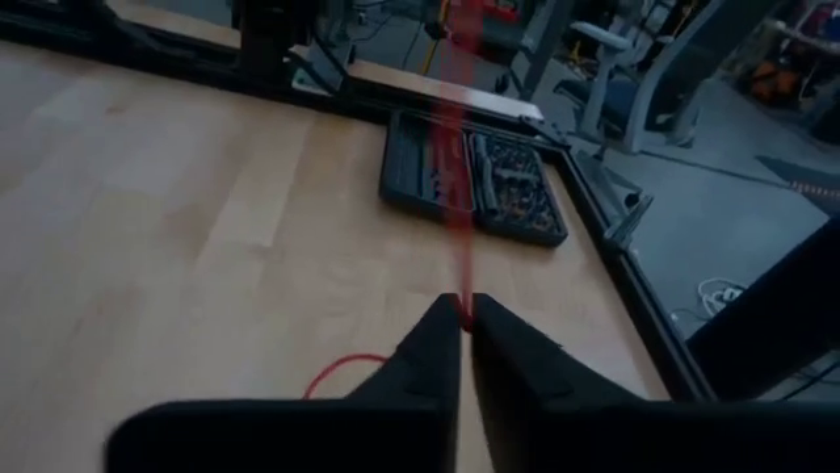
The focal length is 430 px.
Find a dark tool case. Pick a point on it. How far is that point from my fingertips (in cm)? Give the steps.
Where the fingertips would meet: at (465, 310), depth ~ 10.9 cm
Dark tool case: at (508, 202), depth ~ 41.0 cm
Forward = object depth - fingertip depth = 41.0 - 10.9 = 30.1 cm
Right of the fingertips ~ 7.1 cm
Down from the fingertips ~ -5.2 cm
Total distance = sqrt(forward**2 + right**2 + down**2) = sqrt(30.1**2 + 7.1**2 + (-5.2)**2) = 31.4 cm
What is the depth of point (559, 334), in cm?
32.7
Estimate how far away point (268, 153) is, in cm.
39.5
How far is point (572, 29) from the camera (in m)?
1.644
